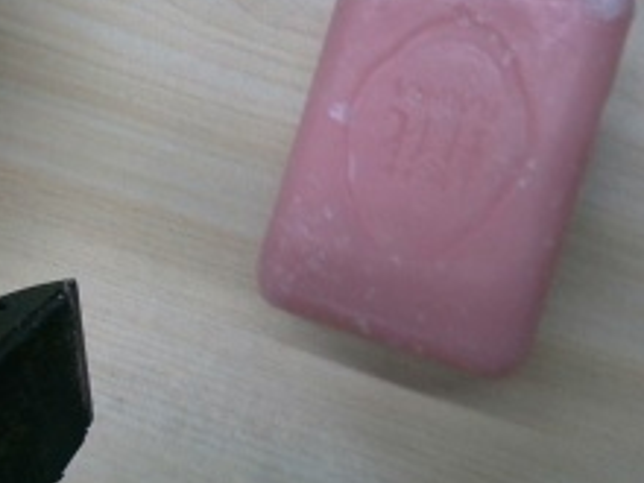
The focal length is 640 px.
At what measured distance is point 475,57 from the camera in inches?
4.30

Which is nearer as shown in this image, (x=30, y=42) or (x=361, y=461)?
(x=361, y=461)

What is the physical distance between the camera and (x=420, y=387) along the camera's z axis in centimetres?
13.7

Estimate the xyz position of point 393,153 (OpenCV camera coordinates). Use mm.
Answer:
(13, -15, 111)

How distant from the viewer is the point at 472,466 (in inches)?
5.26

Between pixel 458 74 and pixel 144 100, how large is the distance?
0.261 ft

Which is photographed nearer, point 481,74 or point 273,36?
point 481,74

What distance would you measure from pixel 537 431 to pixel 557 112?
6.7cm

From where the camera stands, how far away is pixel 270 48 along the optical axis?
0.148 meters

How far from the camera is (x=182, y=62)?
15.3cm

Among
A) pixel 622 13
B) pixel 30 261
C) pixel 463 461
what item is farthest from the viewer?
pixel 30 261

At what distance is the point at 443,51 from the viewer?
0.110 meters

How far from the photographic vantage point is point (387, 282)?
0.111 meters

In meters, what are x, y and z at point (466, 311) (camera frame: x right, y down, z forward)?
(0.025, 0.012, 0.109)

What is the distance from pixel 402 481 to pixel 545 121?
8.1cm

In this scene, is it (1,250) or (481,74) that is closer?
(481,74)

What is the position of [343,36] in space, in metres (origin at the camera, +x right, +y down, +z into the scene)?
(0.004, -0.037, 0.115)

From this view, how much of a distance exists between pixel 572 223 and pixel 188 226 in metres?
0.085

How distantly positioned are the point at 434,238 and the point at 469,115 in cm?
2.2

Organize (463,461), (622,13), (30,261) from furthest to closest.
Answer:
(30,261) > (463,461) > (622,13)

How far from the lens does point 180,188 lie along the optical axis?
151 millimetres

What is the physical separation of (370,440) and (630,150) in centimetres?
8.2

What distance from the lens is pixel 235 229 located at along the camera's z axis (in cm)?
14.8
